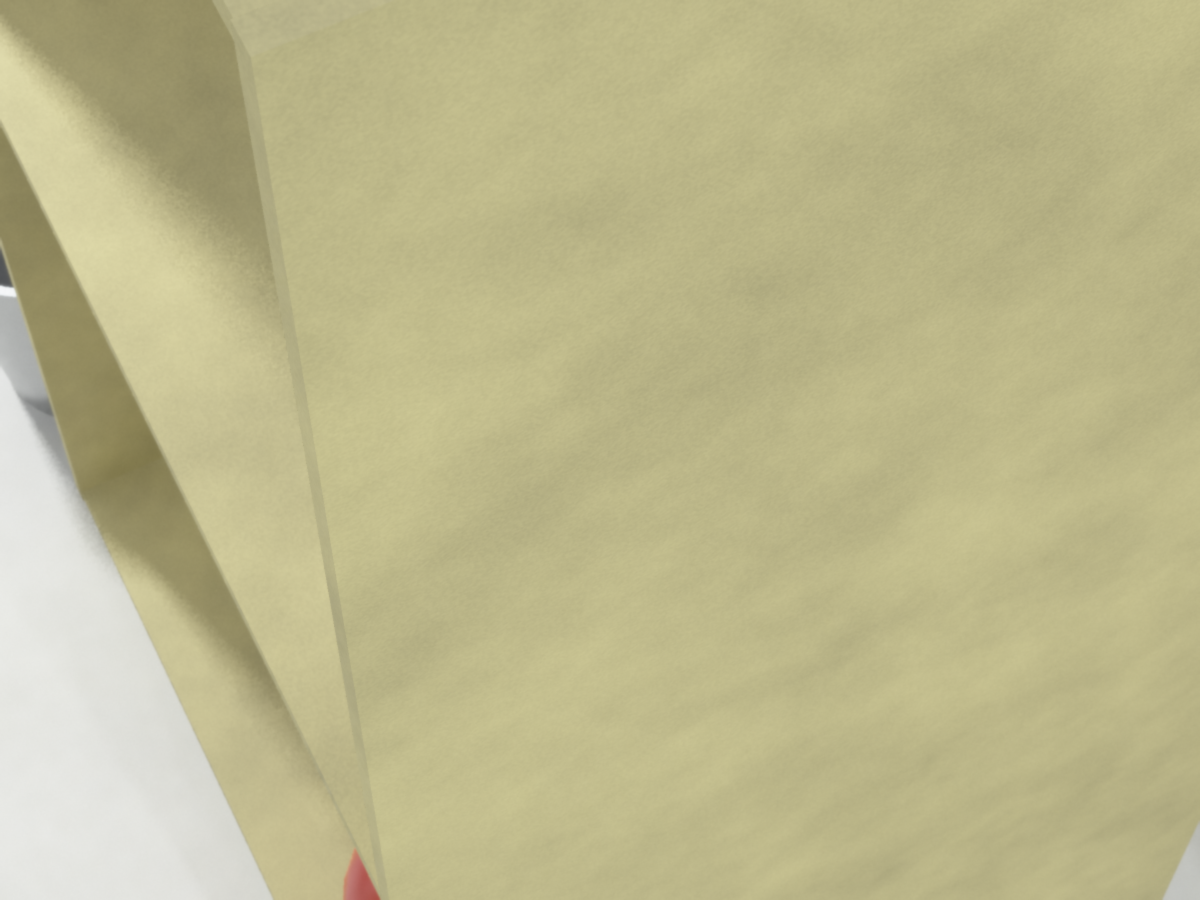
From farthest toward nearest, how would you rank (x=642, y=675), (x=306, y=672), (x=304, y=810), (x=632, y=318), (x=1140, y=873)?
1. (x=304, y=810)
2. (x=1140, y=873)
3. (x=306, y=672)
4. (x=642, y=675)
5. (x=632, y=318)

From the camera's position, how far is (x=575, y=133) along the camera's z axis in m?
0.44

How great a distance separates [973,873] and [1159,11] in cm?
40.6

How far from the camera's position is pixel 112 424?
1048 millimetres

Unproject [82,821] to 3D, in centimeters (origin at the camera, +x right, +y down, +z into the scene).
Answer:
(-17.2, 12.4, 102.4)

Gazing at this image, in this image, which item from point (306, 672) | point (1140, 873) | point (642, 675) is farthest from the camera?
point (1140, 873)

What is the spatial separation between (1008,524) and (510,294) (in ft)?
0.68

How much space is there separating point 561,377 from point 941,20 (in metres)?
0.09

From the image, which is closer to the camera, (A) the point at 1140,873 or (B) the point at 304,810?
(A) the point at 1140,873

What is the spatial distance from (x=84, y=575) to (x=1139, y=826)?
15.17 inches

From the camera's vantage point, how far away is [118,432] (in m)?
1.05

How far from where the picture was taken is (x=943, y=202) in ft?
1.66

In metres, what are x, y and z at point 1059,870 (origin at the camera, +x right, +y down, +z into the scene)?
(0.133, 0.122, 0.888)

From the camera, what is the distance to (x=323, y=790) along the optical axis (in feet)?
3.35

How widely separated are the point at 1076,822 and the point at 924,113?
41.5 cm

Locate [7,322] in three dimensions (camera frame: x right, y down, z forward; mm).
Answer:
(-197, -42, 1020)

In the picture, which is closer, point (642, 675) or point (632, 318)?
point (632, 318)

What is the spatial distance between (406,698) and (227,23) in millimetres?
203

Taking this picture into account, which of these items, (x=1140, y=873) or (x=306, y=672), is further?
(x=1140, y=873)

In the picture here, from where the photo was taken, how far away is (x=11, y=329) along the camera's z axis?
1025 millimetres

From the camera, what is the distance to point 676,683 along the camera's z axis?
0.63m

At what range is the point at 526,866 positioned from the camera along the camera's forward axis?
67.6 centimetres

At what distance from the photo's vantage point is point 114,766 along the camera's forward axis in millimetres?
1034
